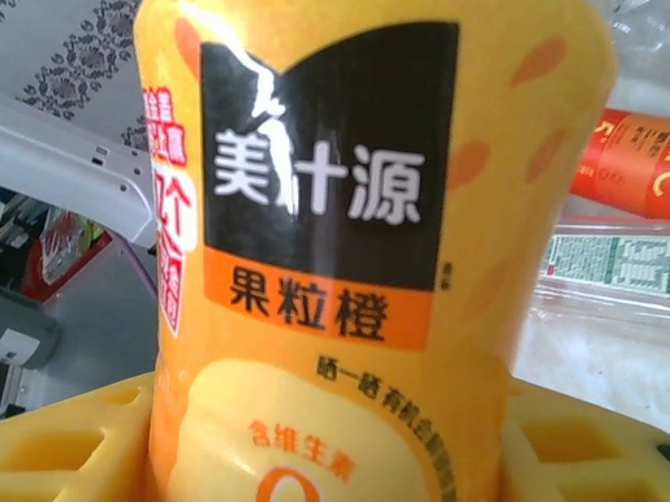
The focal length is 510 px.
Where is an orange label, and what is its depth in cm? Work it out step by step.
Position in the image: (647, 165)
Edge pixels: (631, 210), (660, 119)
Apparent size = sqrt((660 - 631)**2 + (210 - 119)**2) = 96 px
Physical size ~ 5.3 cm
Distance from the camera = focal length * physical size / apparent size = 510 * 5.3 / 96 = 28.2 cm
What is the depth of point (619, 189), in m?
0.29
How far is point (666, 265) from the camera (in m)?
0.24
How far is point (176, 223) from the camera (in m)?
0.06
